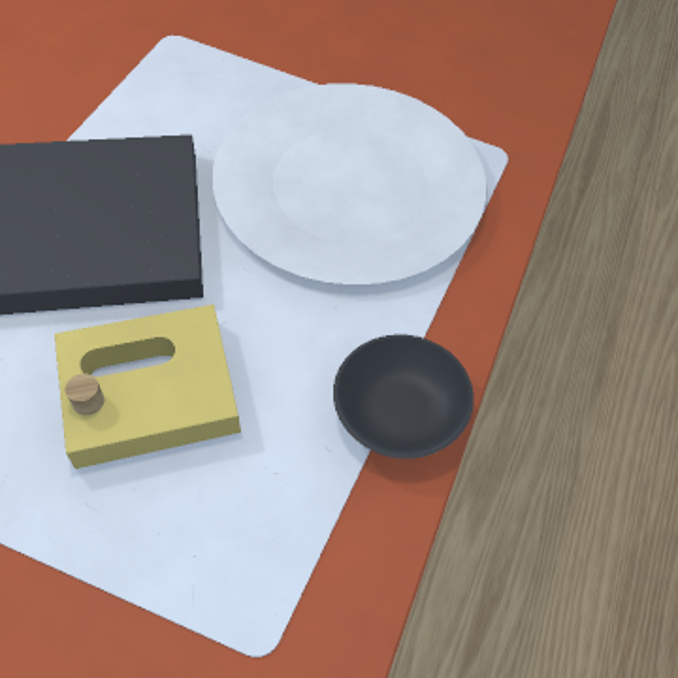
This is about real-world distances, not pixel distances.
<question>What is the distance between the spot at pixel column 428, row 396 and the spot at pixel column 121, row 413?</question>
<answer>Roughly 22.7cm.</answer>
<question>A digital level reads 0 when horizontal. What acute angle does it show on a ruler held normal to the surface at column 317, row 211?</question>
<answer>Roughly 90 deg.</answer>
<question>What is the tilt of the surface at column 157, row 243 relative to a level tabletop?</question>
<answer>Roughly 0 deg.</answer>
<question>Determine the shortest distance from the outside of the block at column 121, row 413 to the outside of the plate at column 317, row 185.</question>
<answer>Roughly 6.5cm.</answer>
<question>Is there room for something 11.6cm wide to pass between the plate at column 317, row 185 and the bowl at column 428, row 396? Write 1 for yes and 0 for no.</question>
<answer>0</answer>
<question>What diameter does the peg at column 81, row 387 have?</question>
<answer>Roughly 2.2cm.</answer>
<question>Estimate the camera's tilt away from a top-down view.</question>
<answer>Roughly 33 deg.</answer>
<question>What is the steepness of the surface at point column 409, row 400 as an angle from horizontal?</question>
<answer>Roughly 0 deg.</answer>
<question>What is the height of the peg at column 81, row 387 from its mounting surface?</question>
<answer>Roughly 2.0cm.</answer>
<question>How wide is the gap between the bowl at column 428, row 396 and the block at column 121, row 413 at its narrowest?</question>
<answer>Roughly 6.9cm.</answer>
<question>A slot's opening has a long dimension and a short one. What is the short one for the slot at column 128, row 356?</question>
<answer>Roughly 2.5cm.</answer>
